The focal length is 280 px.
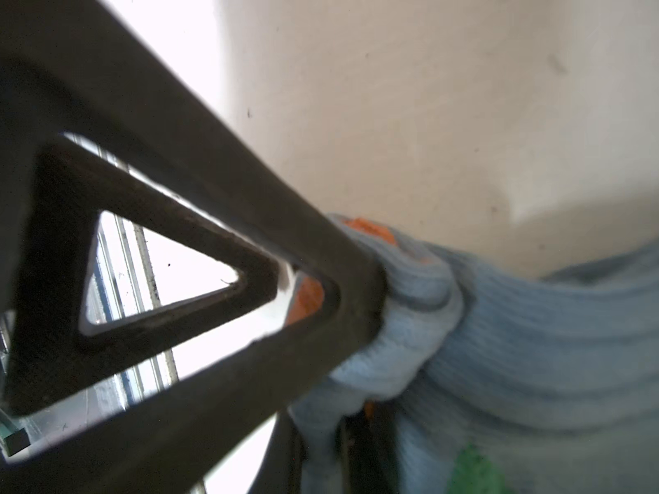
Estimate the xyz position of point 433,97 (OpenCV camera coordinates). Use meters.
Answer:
(0.027, -0.036, 0.072)

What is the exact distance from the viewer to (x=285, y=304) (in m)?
0.11

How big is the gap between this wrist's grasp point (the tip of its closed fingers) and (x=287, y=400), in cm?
5.6

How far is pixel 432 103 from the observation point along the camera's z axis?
72 millimetres

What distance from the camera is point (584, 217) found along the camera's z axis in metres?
0.06

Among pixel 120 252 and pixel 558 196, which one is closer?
pixel 558 196

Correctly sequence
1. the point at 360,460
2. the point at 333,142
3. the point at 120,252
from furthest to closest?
1. the point at 120,252
2. the point at 333,142
3. the point at 360,460

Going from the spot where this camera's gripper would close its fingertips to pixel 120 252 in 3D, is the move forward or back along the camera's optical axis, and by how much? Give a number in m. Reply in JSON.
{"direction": "forward", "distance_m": 0.078}

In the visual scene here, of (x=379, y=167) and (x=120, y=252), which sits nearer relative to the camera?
(x=379, y=167)

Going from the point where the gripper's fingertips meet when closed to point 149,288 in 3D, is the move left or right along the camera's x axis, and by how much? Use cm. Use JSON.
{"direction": "left", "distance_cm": 10.5}

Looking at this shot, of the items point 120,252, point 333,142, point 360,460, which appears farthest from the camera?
point 120,252

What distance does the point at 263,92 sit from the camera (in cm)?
9.7

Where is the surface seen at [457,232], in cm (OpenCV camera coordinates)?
(3.4, -0.4, 7.6)

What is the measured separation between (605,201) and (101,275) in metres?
0.26

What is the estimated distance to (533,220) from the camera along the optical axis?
0.07m

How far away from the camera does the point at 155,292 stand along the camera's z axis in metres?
0.17

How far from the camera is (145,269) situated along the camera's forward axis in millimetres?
164

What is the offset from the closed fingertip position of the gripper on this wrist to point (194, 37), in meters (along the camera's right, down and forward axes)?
(-0.050, -0.128, 0.013)

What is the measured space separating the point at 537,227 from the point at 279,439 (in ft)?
0.26

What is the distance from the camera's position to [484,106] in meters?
0.07

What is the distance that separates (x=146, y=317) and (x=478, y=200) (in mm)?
99

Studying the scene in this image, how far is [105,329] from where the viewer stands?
0.07 metres

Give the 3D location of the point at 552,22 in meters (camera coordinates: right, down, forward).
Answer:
(0.047, -0.044, 0.059)

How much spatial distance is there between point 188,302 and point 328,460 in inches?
2.34

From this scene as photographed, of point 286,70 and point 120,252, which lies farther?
point 120,252

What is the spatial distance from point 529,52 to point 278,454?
0.10 metres
